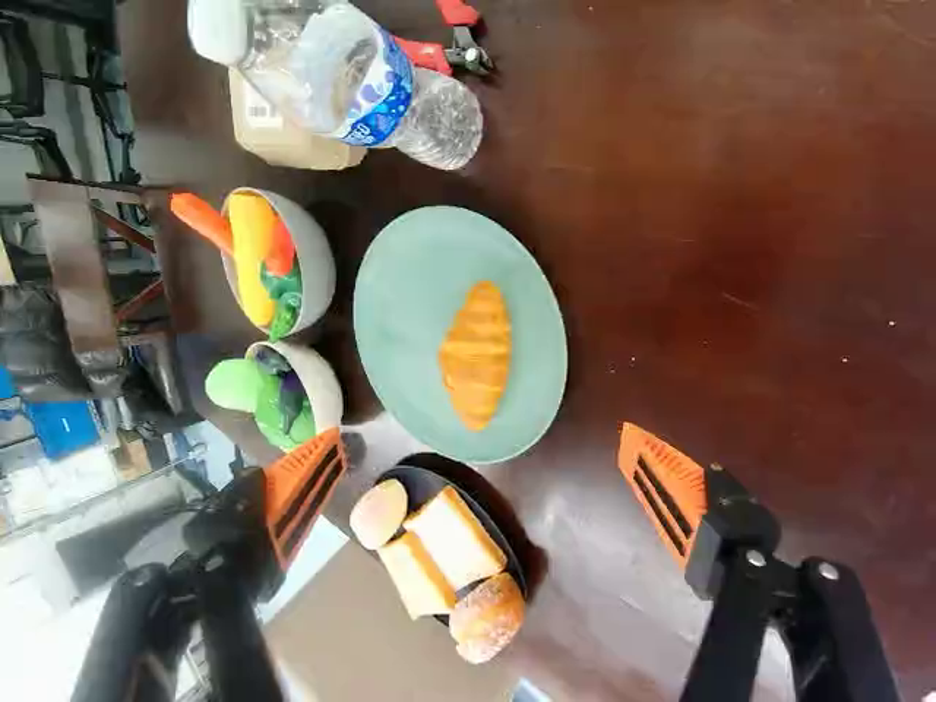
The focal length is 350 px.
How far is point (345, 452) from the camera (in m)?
0.532
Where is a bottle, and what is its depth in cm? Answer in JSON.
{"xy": [316, 57], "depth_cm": 16.1}
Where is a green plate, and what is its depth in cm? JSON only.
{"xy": [420, 269], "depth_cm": 34.0}
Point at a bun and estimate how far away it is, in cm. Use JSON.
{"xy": [486, 620], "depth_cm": 36.2}
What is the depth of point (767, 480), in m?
0.243
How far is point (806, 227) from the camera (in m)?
0.196
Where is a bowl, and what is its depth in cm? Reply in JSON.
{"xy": [316, 376], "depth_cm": 42.6}
